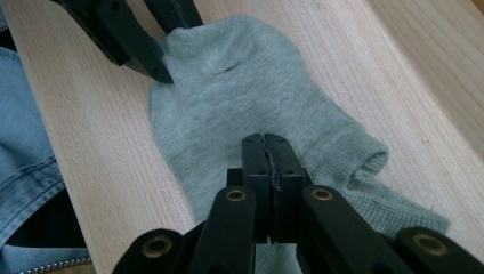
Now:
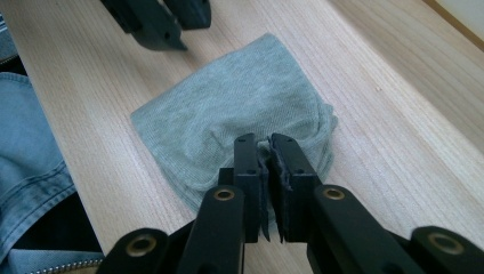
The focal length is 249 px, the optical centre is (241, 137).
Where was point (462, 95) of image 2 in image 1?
out of view
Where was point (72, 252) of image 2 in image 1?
[67, 250]
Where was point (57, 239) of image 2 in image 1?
[51, 235]
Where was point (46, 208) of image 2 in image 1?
[40, 202]
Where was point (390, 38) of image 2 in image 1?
[441, 66]
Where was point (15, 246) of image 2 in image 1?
[8, 242]
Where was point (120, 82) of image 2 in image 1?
[120, 87]
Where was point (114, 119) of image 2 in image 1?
[112, 130]
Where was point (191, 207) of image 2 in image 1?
hidden
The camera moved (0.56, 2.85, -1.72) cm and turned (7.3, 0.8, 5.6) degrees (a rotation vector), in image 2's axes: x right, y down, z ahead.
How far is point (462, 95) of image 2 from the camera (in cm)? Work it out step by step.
In image 1: out of view, so can't triangulate
Estimated depth ≈ 12.7 cm
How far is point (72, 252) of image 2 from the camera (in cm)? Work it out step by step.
In image 1: (67, 250)
Lens distortion: small
Without the rotation = (67, 250) rotated by (-7.3, -0.8, -5.6) degrees = (63, 311)
Parallax in y = 311 - 252 = 59 px
Pixels from centre = 311 - 137 = 174 px
Depth = (focal length * move down - pixels from centre * move ahead) / parallax = (249 * 2.85 - 174 * (-1.72)) / 59 = (709.65 - (-299.28)) / 59 = 1008.93 / 59 = 17.1 cm
